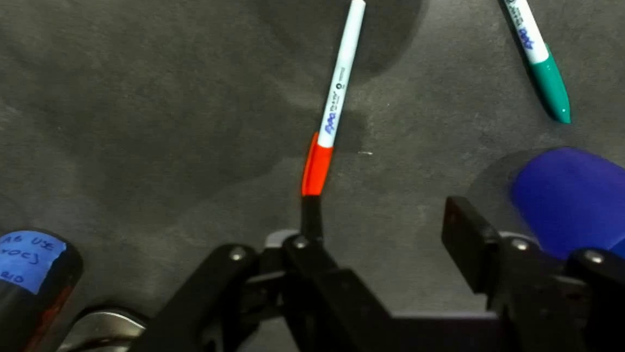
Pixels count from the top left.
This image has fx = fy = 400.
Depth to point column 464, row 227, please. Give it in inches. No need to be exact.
Depth: 6 inches.
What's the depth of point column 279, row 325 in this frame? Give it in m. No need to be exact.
Estimated at 0.35 metres.
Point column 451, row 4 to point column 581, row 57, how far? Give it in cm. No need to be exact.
Straight line: 10 centimetres.
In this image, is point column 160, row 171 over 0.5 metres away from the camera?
no
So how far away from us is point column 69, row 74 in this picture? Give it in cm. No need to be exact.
Estimated at 24 centimetres.
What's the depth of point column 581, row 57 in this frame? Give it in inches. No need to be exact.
Somewhere near 10 inches.
